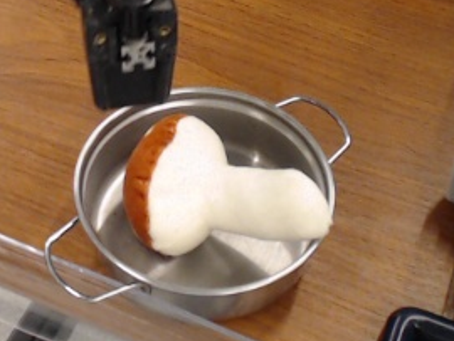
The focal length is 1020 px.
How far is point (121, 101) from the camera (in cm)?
34.4
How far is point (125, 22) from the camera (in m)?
0.309
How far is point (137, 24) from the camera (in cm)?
30.1
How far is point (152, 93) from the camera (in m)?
0.344
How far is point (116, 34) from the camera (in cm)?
31.1
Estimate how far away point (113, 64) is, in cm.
33.2
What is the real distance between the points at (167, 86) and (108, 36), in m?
0.034
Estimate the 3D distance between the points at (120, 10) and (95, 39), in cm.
1.3
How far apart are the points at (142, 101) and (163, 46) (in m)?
0.034
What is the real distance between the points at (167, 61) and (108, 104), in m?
0.031
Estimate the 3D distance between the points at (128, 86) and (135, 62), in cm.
3.2
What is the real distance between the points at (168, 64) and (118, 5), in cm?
3.1
